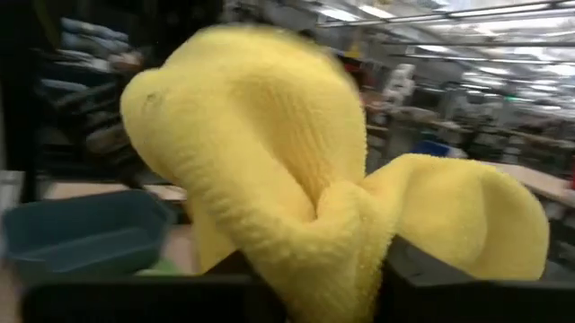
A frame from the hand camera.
Q1. dist point (20, 264) to point (358, 240) (cm)? No need to be exact.
A1. 44

Q2. dist point (366, 203) to point (528, 60) (cm)? No need to be exact.
A2. 508

Q3. dist point (59, 187) to point (140, 249) (cm)? No need to be exact.
A3. 33

Q4. Give me the difference in range between point (59, 187) and point (20, 264), the first being farther. (in cm) No need to be exact.
A4. 27

